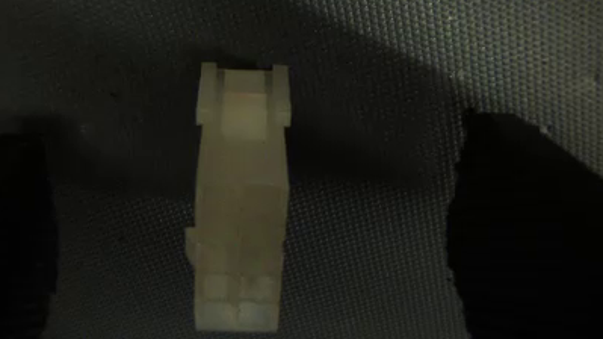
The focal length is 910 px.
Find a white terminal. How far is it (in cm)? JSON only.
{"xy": [245, 203], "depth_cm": 9.9}
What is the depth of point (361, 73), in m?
0.118
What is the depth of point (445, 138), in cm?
12.2
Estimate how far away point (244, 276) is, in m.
0.104
